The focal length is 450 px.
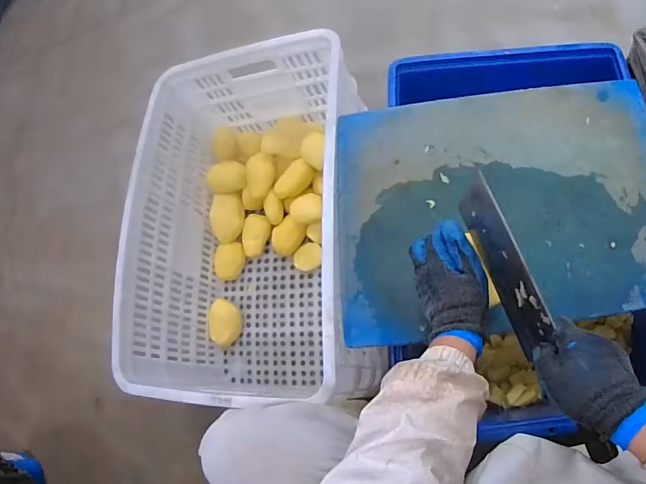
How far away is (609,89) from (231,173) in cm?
73.4

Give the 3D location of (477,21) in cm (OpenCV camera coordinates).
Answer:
(37.1, -56.8, 101.2)

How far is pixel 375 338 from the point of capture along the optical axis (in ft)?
1.852

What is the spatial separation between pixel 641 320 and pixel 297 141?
76.4 centimetres

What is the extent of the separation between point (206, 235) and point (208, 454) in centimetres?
62.2

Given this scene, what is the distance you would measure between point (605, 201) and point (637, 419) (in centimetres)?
33.0

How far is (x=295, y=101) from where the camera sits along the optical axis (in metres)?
0.913

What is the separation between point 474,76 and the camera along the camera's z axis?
66.4 centimetres

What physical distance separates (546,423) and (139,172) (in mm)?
765

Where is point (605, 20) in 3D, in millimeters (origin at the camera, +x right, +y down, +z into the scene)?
(694, -576, 888)

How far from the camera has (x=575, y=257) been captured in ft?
1.627

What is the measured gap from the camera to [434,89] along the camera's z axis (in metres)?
0.681

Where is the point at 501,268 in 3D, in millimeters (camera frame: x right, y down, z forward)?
(179, 28, 434)

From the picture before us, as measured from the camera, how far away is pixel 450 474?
34.0 centimetres

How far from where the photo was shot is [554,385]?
336mm

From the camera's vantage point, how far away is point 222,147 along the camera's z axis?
994 mm

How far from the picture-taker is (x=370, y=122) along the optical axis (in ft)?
2.137

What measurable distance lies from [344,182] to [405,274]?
16.2 centimetres
